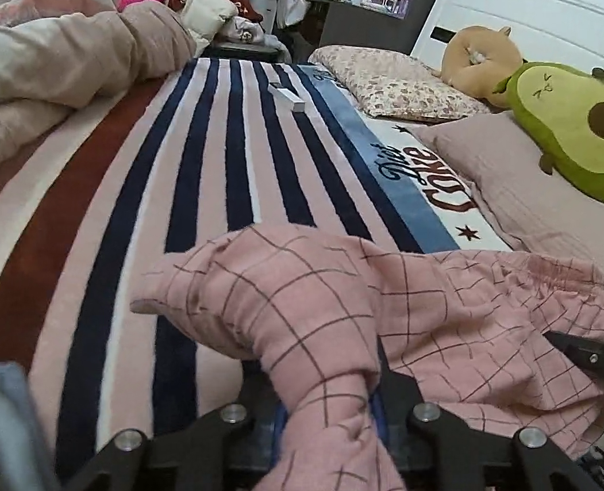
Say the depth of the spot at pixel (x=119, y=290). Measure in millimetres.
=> ~286 mm
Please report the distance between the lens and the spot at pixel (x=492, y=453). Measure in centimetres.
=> ~6.3 cm
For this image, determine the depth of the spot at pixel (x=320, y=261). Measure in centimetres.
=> ~10.9 cm
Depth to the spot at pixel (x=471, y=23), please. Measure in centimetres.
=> ~97.8 cm
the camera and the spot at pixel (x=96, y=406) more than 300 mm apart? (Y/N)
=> N
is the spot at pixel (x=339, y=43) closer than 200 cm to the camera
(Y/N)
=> Y
